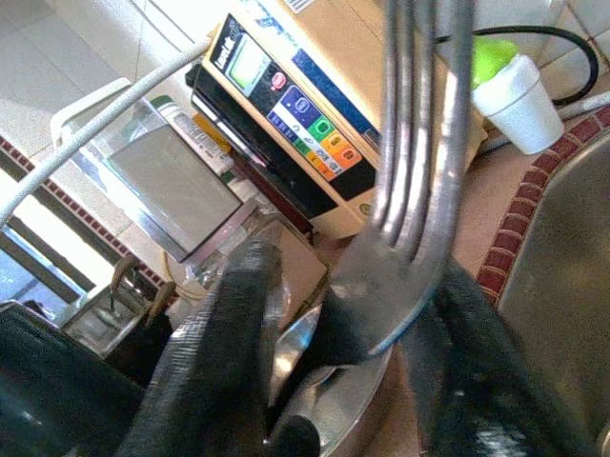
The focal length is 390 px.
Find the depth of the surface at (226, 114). About 50.5 cm.
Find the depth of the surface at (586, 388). About 26.9 cm.
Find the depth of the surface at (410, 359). About 7.4 cm.
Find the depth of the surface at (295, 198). About 51.6 cm.
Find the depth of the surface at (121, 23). About 76.0 cm.
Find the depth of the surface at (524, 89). About 31.6 cm.
